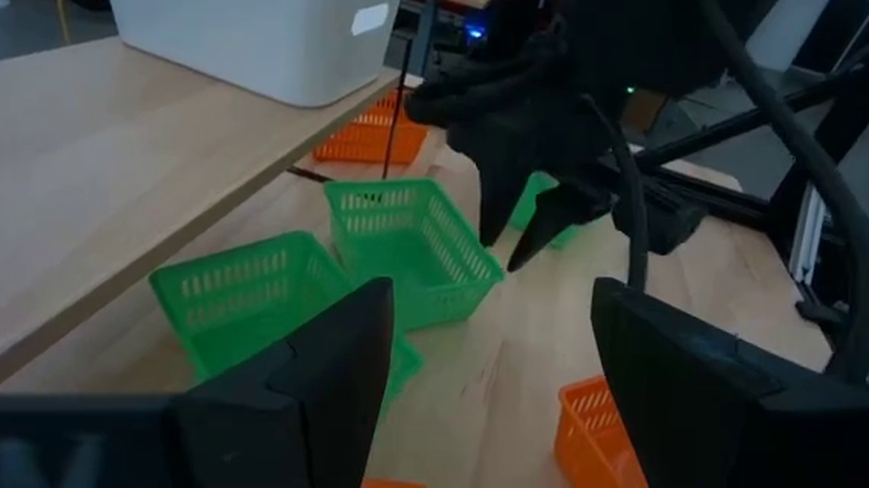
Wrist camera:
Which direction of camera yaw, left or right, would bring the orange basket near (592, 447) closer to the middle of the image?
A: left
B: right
B
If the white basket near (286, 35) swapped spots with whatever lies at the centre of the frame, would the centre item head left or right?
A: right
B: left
B
